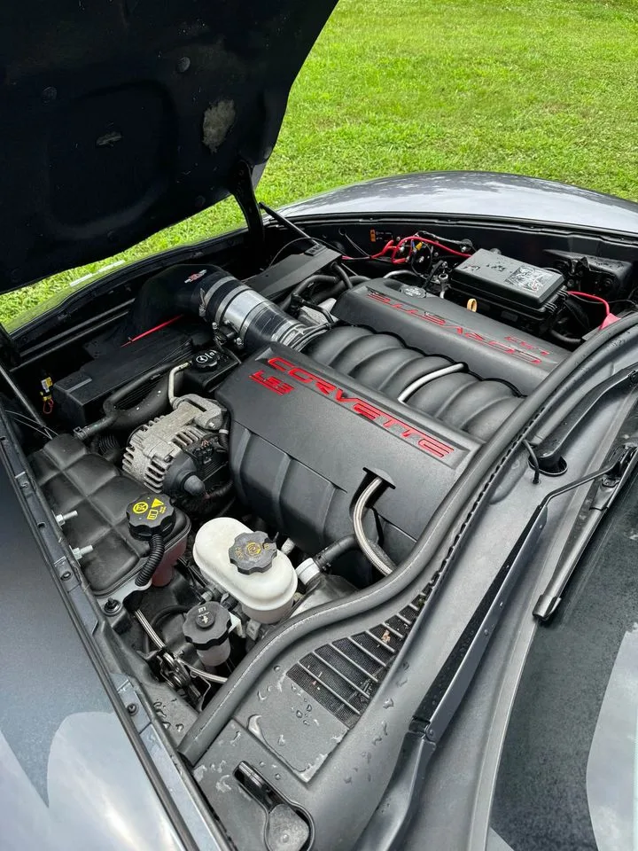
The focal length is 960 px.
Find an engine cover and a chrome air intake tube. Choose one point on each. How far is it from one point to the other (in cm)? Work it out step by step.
Engine cover: pixel (335, 451), depth ~ 164.6 cm
Chrome air intake tube: pixel (216, 308), depth ~ 195.7 cm
Gap in the image plane ~ 37.2 cm
Depth gap = 195.7 - 164.6 = 31.1 cm
Distance = sqrt(gap in the image plane**2 + depth gap**2) = sqrt(37.2**2 + 31.1**2) = 48.5 cm
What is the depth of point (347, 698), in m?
1.338
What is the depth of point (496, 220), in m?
2.235
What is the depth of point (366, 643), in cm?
137.4
